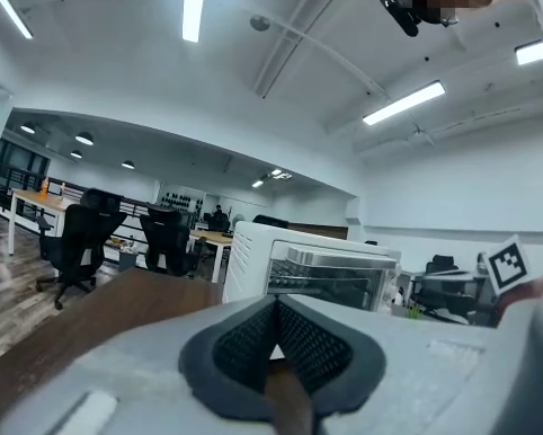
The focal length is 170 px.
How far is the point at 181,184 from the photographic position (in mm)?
3710

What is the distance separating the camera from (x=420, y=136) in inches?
84.55

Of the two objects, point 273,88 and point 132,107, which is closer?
point 132,107

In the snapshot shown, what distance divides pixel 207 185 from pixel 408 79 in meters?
4.319

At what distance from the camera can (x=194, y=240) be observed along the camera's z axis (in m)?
2.296

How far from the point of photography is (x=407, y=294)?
6.686 feet

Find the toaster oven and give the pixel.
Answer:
(314, 268)

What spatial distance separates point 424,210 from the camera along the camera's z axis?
229.9cm

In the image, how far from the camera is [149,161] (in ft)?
11.034

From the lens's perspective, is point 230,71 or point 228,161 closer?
point 230,71

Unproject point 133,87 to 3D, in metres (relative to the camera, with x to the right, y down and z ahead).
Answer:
(-2.144, -1.976, 1.747)

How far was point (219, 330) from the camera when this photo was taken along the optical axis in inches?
2.61

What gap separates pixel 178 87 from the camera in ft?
6.662

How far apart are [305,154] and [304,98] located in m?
1.036

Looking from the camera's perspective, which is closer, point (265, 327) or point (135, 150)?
point (265, 327)

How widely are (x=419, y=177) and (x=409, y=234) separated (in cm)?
104.0

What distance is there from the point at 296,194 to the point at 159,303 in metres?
4.618

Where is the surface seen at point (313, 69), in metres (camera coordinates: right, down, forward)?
(0.631, -2.165, 1.940)
